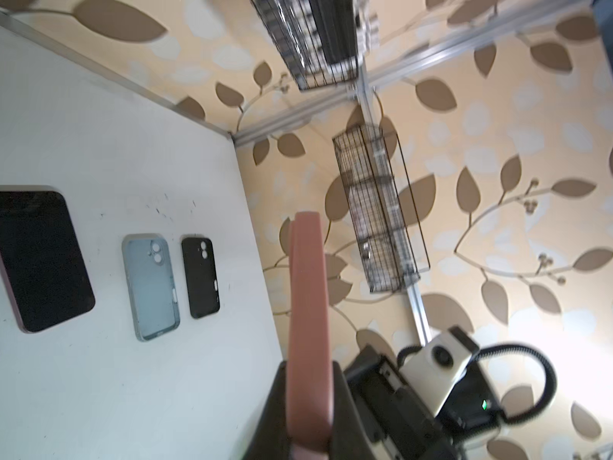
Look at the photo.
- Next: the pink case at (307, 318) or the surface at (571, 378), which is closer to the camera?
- Closer: the pink case at (307, 318)
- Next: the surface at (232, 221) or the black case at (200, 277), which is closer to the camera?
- Closer: the black case at (200, 277)
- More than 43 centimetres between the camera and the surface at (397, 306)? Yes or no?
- Yes.
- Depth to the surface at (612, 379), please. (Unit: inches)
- That's 22.8 inches.
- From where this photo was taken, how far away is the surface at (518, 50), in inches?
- 24.3 inches from the camera.
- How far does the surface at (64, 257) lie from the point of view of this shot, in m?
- About 0.317 metres.
